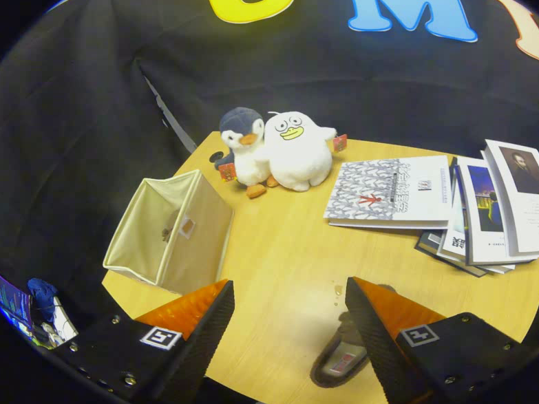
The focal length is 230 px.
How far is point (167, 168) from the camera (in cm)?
103.6
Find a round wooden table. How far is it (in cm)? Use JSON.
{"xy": [291, 248], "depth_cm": 45.9}
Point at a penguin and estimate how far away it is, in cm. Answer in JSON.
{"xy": [245, 149], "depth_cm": 48.5}
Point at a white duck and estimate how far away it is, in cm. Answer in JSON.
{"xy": [297, 151], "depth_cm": 46.7}
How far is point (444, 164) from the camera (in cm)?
36.6
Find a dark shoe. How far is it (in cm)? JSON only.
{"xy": [341, 358], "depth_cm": 26.6}
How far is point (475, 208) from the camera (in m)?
0.30
